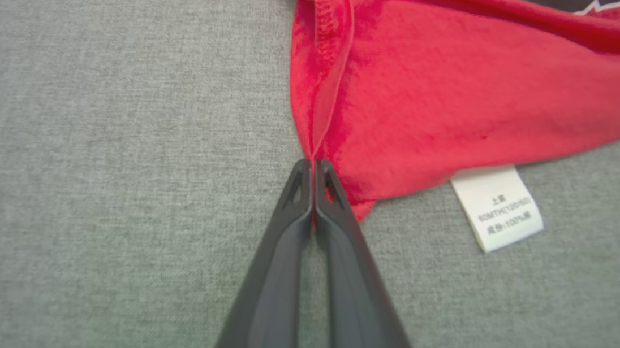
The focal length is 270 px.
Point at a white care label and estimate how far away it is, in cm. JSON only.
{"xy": [497, 207], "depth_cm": 10.1}
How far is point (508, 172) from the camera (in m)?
0.107
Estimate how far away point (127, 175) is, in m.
0.101
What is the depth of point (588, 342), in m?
0.088
